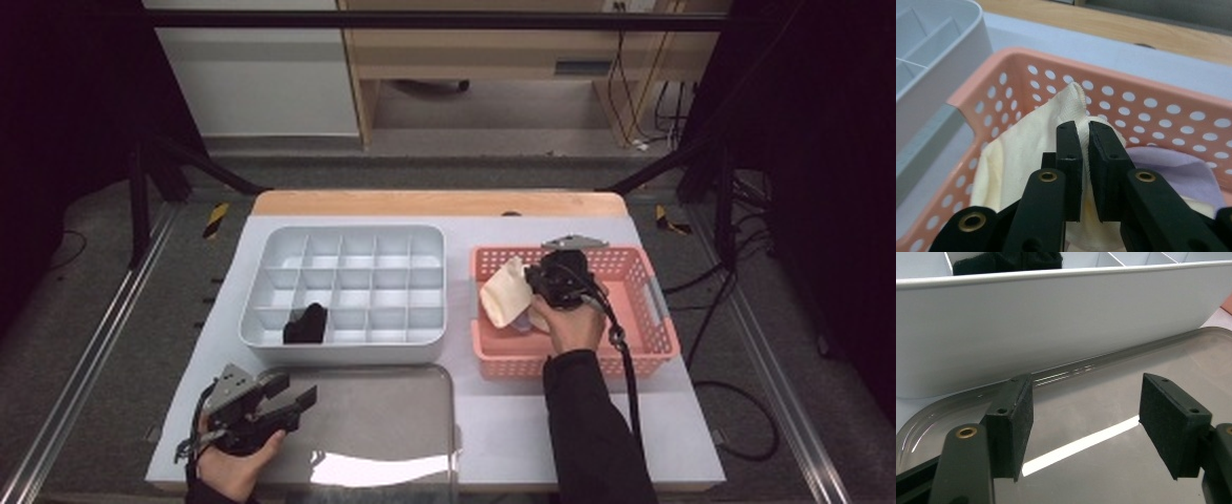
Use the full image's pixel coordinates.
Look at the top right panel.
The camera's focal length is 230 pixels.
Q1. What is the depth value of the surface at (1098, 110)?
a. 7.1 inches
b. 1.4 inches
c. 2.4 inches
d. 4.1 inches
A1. a

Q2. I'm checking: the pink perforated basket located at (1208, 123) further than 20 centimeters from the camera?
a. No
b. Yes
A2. a

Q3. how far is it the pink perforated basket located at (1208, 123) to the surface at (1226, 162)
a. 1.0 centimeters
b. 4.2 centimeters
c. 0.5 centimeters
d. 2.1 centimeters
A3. b

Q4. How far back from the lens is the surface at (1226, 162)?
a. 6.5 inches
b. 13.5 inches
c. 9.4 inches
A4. a

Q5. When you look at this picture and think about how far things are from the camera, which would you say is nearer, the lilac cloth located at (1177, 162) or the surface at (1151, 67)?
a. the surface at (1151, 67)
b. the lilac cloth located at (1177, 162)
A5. b

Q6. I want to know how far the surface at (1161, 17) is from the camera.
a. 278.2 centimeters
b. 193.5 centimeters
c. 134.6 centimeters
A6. c

